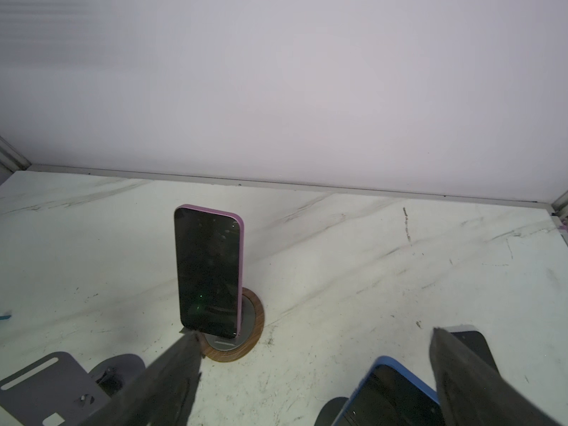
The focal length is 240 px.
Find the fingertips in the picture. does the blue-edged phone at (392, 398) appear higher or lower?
lower
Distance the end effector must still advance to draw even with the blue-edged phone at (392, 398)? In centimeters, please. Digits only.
3.4
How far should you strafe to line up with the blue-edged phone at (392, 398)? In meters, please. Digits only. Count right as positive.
0.057
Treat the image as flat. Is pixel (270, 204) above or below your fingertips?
above
